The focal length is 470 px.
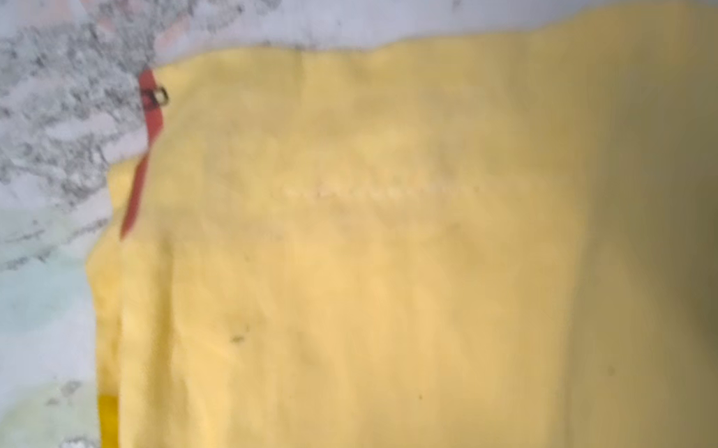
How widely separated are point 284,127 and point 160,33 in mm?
40

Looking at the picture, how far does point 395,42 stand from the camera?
11.2 centimetres

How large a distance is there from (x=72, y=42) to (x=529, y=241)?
0.389 feet

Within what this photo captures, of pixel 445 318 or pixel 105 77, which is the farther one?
pixel 105 77

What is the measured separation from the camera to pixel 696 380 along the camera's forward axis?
8.8 cm

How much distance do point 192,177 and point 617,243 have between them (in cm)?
9.2

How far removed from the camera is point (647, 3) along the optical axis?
0.107 meters

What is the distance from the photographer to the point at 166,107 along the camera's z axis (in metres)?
0.116

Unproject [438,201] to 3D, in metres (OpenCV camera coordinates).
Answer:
(0.017, -0.004, 0.101)

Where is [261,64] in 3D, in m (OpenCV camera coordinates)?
(-0.023, -0.034, 0.115)

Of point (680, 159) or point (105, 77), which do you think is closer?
point (680, 159)

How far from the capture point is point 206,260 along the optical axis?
105 mm

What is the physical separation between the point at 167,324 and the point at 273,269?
0.027 meters

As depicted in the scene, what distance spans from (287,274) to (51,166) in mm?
66

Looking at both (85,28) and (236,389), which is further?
(85,28)

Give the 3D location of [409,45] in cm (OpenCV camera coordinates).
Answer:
(1.1, -3.6, 11.2)

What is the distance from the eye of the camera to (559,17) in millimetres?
110

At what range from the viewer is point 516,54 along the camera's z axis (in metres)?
0.108

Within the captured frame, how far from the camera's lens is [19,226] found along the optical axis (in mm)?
115

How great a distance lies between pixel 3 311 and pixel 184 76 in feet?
0.226

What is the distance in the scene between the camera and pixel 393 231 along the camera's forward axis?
10.1cm
